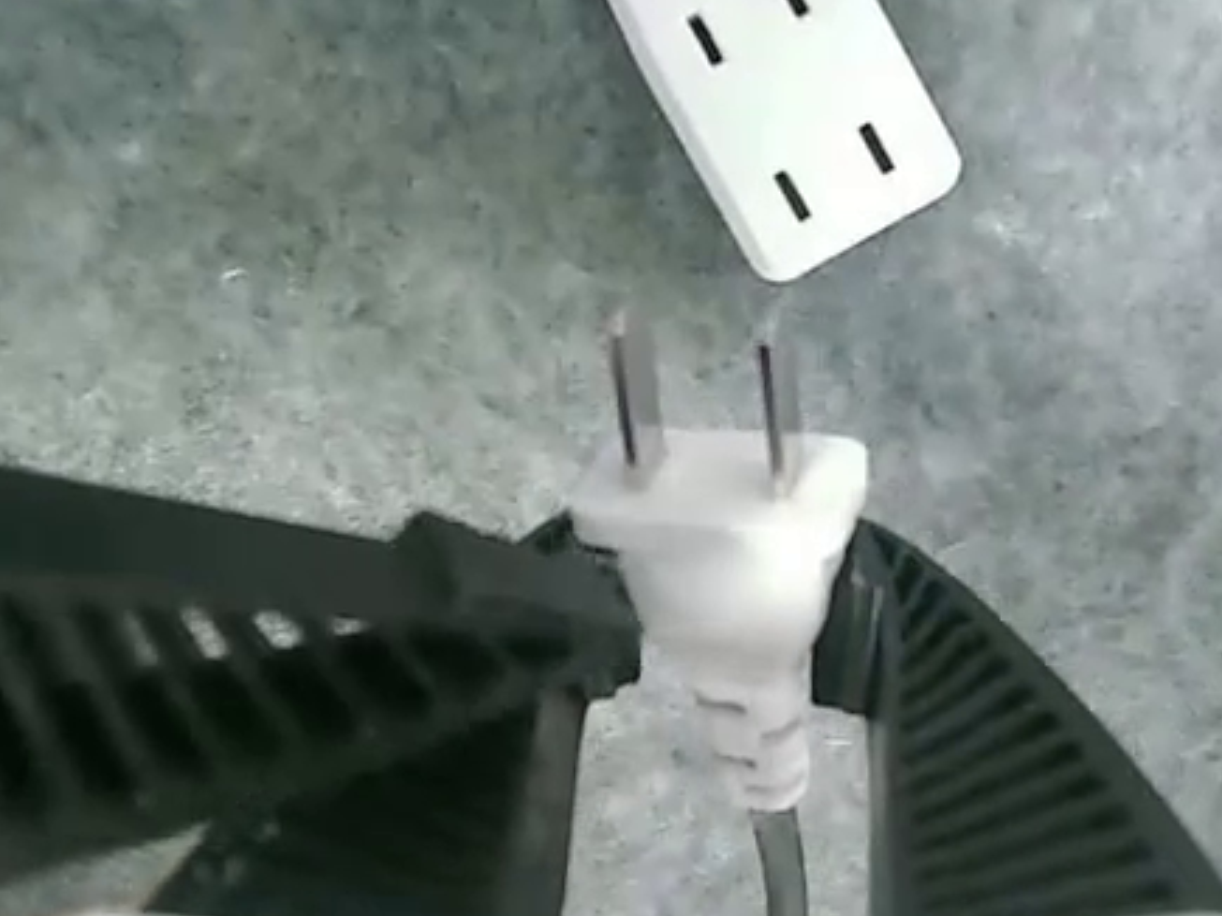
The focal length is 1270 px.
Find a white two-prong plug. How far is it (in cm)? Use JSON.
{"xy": [728, 526], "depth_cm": 12.1}
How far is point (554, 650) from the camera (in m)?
0.104
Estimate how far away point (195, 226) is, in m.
0.182
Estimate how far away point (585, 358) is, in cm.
19.3
